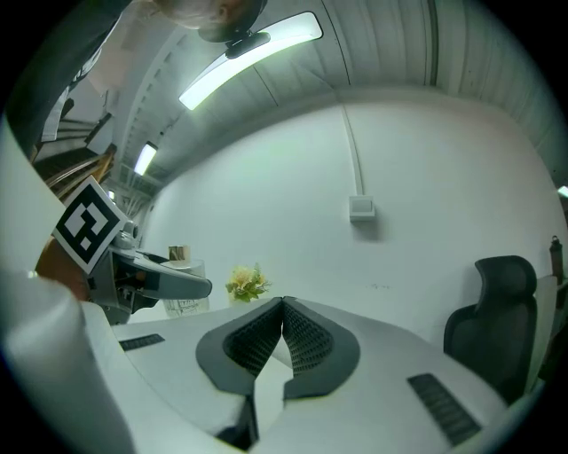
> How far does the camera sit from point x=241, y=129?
about 120.8 centimetres
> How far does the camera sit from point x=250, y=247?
about 62.5 centimetres
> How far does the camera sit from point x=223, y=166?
about 106.1 centimetres
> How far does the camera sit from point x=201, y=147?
about 167.6 centimetres
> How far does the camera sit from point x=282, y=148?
about 78.2 centimetres
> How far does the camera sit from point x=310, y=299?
about 43.7 centimetres
